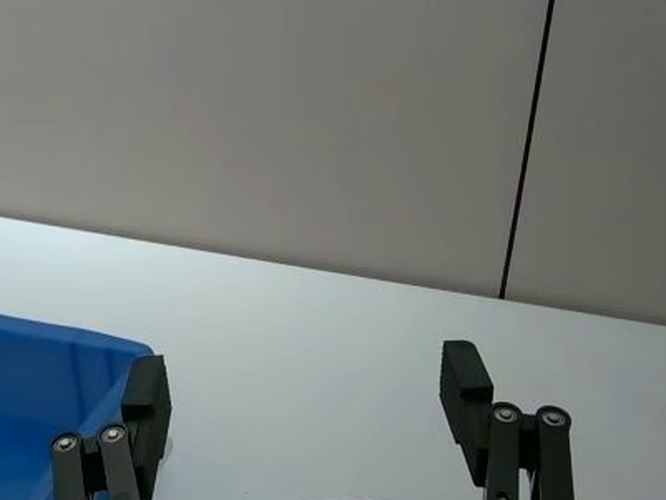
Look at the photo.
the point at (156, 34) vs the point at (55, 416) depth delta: 15.7 cm
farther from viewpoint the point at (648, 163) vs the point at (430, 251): the point at (430, 251)
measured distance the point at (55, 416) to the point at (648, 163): 46.6 cm
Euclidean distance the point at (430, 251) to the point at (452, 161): 8.7 cm
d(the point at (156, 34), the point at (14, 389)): 32.7 cm
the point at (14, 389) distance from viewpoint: 40.7 cm
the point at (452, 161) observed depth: 55.7 cm
